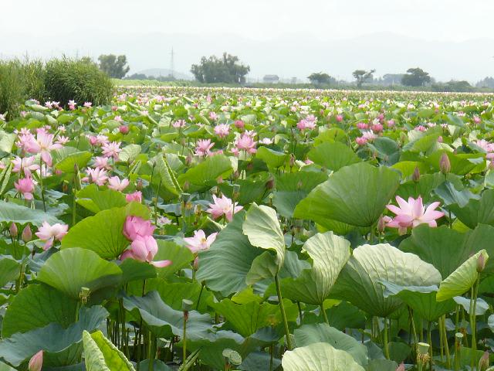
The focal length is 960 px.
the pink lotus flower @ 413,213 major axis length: 0.21 meters
